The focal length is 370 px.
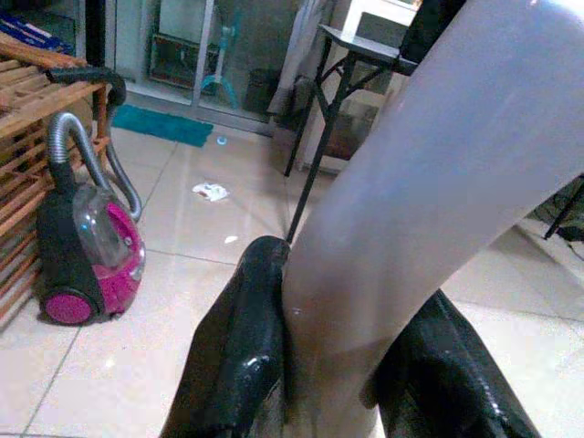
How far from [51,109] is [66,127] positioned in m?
0.041

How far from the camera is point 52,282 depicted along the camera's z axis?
0.759 meters

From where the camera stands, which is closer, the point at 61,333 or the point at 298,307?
the point at 298,307

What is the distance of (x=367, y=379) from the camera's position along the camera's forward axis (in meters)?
0.064

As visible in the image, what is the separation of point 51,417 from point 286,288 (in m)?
0.818

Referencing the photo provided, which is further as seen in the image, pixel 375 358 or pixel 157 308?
pixel 157 308

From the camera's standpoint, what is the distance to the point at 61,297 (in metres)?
0.757

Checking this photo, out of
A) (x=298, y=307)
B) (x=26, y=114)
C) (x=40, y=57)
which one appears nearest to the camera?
(x=298, y=307)

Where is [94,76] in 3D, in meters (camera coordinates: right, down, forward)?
(-0.469, -0.332, 0.887)

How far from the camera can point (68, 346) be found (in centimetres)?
77.6

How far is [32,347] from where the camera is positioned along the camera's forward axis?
2.478 ft

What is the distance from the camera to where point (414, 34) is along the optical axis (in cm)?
99.1

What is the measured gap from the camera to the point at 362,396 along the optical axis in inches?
2.61

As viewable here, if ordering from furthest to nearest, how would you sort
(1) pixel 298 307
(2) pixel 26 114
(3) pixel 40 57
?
(3) pixel 40 57
(2) pixel 26 114
(1) pixel 298 307

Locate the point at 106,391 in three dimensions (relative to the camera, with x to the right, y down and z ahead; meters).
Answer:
(-0.360, 0.348, 0.724)

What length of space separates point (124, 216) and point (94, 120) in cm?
35.4

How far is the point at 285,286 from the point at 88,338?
89.6cm

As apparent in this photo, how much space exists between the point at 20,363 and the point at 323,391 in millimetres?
886

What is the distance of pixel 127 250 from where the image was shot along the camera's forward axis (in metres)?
0.819

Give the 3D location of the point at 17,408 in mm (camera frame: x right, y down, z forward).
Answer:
(-485, 346, 664)

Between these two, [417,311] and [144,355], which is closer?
[417,311]

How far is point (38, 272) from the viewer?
85.0 centimetres

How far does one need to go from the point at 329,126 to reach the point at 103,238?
26.76 inches
